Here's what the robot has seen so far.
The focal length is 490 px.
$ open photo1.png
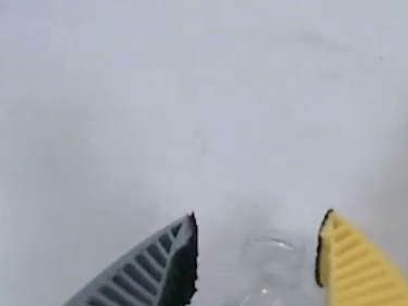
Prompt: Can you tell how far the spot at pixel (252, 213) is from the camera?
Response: 0.167 m

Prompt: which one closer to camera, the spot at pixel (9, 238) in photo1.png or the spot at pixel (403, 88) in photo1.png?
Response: the spot at pixel (403, 88) in photo1.png

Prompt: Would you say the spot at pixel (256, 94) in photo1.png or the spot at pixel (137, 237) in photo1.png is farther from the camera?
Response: the spot at pixel (137, 237) in photo1.png

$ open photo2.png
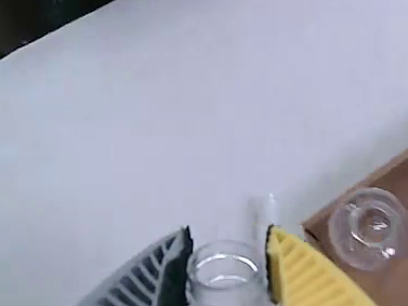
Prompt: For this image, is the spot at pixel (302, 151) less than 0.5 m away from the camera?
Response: yes

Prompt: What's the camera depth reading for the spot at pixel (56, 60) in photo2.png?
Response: 0.423 m

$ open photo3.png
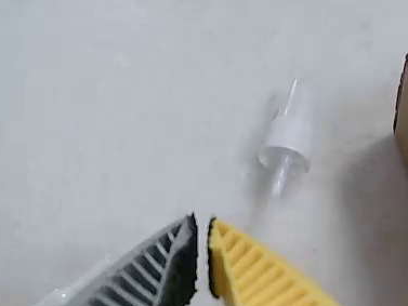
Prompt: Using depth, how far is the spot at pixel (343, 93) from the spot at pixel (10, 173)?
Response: 0.173 m

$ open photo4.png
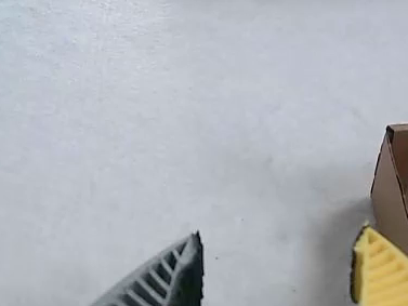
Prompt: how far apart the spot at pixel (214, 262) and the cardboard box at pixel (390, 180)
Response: 0.093 m

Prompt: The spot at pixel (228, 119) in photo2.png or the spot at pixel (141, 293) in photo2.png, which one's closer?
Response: the spot at pixel (141, 293) in photo2.png

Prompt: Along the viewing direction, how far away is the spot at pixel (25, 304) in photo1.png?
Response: 0.212 m

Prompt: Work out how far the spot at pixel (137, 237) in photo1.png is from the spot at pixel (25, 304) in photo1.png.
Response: 0.065 m

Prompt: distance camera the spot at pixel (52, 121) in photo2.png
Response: 0.408 m

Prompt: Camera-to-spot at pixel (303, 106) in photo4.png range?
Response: 0.314 m

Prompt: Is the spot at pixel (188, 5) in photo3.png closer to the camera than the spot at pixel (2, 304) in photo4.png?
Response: no

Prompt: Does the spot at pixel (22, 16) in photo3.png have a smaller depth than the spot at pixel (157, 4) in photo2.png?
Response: yes

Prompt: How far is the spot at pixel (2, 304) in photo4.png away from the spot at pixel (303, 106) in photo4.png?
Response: 0.204 m

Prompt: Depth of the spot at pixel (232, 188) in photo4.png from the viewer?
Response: 0.272 m

